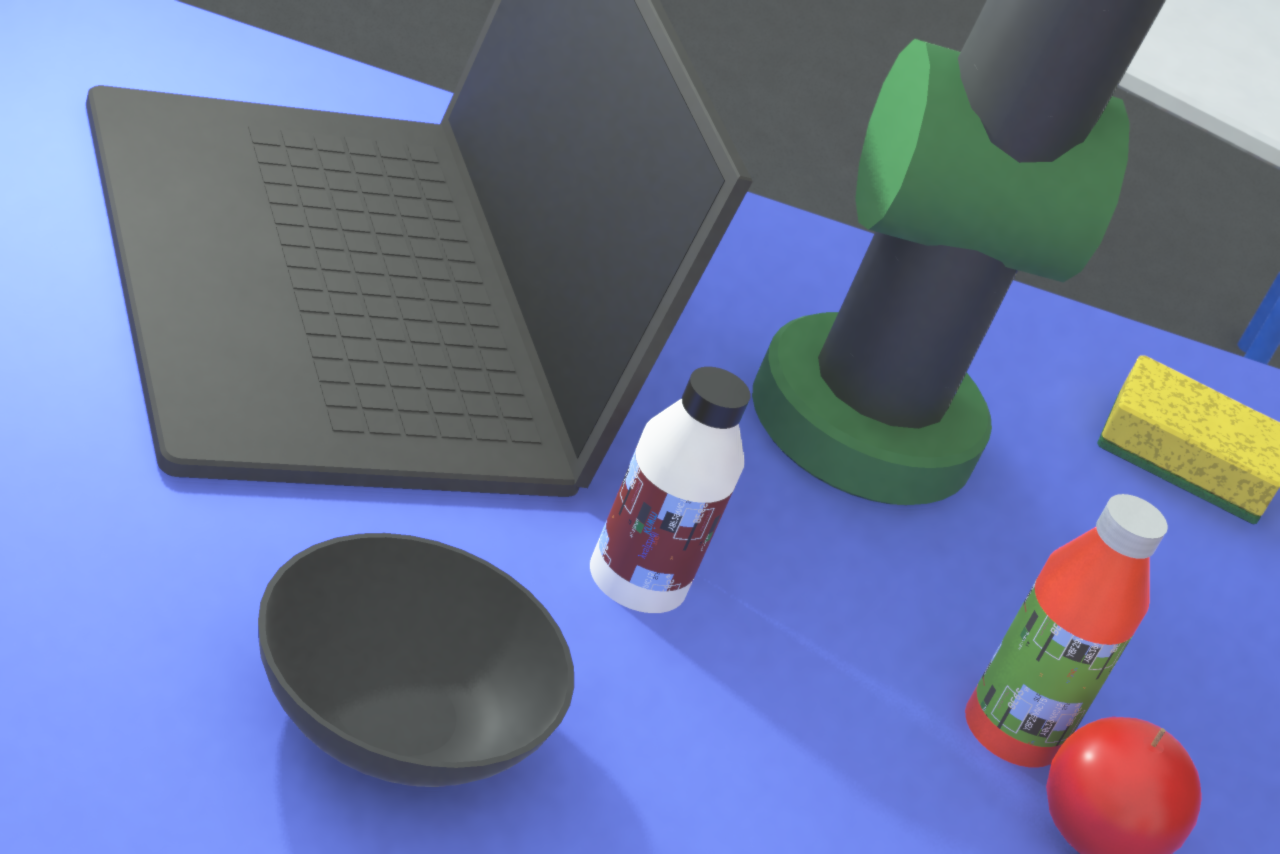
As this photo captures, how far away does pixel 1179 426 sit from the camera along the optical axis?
143.8 centimetres

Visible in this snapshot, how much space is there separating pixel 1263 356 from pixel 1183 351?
1413 mm

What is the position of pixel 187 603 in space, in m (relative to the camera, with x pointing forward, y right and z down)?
(1.117, -0.204, 0.080)

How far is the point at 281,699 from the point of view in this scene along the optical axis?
1.040 m

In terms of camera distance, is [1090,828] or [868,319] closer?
[1090,828]

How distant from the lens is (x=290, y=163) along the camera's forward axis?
4.573 ft

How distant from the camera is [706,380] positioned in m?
1.160

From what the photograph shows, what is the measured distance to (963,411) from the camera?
1.374 meters

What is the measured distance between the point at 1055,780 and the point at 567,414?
310mm

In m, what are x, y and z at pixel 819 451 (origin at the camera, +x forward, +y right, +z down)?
(1.330, 0.097, 0.013)

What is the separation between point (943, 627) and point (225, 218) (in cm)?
44.1

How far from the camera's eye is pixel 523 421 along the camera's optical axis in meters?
1.278

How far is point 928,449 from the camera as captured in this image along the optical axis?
1.335 m

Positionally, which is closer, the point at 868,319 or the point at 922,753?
the point at 922,753

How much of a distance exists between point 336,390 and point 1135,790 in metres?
0.438

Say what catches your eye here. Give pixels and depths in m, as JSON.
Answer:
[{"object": "laptop", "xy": [421, 260], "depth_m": 1.360}]

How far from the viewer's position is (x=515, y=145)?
54.21 inches

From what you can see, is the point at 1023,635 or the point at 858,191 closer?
the point at 1023,635
